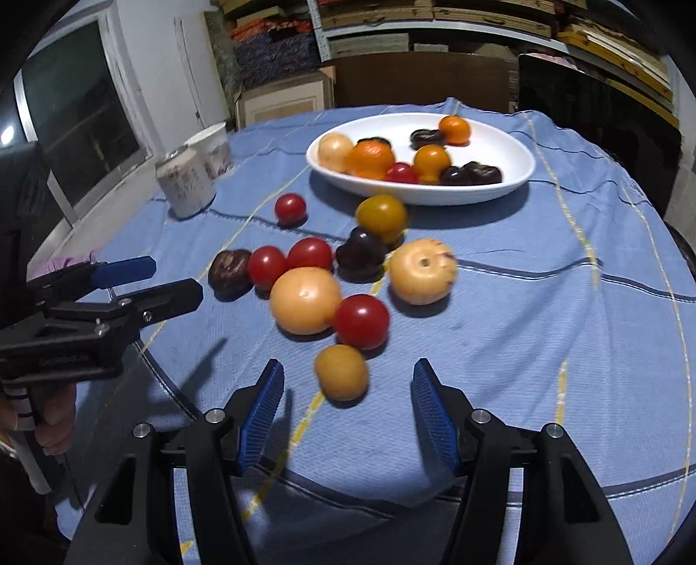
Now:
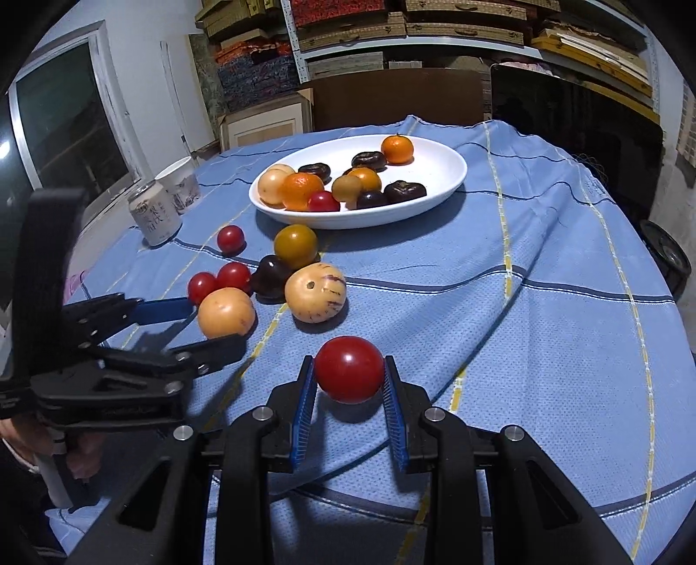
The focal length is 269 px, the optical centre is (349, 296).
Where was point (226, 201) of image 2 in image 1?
[266, 171]
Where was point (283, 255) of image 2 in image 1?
[374, 227]
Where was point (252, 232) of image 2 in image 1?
[310, 203]
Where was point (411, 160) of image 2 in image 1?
[468, 142]
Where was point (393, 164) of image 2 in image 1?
[452, 144]
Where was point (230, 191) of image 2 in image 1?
[269, 161]
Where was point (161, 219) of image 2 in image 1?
[193, 187]
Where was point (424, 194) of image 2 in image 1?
[501, 178]
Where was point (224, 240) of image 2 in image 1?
[285, 209]
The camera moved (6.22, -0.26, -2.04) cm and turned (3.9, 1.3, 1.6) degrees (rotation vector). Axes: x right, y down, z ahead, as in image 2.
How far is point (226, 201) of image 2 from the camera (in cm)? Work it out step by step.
Match in image 1: (266, 171)
Lens distortion: too large to triangulate
Depth by eye: about 36.4 cm
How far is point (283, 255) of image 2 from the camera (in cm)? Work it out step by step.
Match in image 1: (374, 227)
Lens distortion: small
Without the rotation = (374, 227) rotated by (-3.9, -1.3, -1.6) degrees = (366, 246)
Disparity in x = 366 - 283 = 83 px
Pixels from centre = 366 - 349 = 17 px
Depth = (focal length * move right - pixels from centre * move ahead) / disparity = (269 * 6.22 - 17 * (-2.04)) / 83 = (1673.18 - (-34.68)) / 83 = 1707.86 / 83 = 20.6 cm
